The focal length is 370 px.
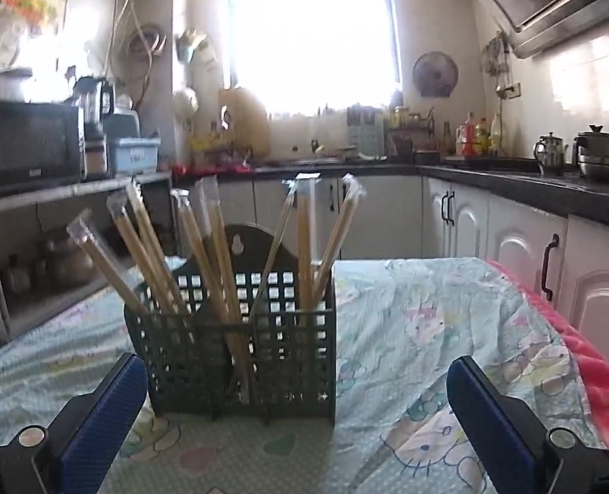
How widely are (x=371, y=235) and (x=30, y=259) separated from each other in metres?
1.483

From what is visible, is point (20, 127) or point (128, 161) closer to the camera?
point (20, 127)

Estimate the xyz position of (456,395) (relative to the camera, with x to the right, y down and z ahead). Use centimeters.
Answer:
(4.5, 4.4, 9.8)

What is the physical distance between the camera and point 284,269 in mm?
336

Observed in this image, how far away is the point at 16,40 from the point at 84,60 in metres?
0.576

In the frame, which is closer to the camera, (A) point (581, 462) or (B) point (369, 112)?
(A) point (581, 462)

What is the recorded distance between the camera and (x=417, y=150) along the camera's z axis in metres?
2.036

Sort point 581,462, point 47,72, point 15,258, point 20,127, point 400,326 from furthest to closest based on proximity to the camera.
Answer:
point 47,72 > point 15,258 > point 20,127 > point 400,326 > point 581,462

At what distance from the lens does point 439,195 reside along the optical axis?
1.423 m

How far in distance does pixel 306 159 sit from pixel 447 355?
71.44 inches

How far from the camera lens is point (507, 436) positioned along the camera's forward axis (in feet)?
0.223

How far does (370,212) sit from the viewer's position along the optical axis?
1.739 metres

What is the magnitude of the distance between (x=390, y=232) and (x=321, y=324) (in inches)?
60.54

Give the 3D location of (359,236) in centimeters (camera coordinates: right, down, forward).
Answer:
(26.5, -5.3, 177.2)

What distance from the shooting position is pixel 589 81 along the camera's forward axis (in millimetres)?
951

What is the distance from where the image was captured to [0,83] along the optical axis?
693 millimetres

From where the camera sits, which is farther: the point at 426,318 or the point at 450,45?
the point at 450,45

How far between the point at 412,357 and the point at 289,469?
19.6 centimetres

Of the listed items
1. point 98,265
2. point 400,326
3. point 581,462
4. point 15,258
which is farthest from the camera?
point 15,258

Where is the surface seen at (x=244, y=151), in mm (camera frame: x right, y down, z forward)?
(-364, -582, 2190)

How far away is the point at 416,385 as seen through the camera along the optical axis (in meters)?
0.327

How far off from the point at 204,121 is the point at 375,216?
1271 mm

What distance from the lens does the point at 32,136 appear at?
0.839m
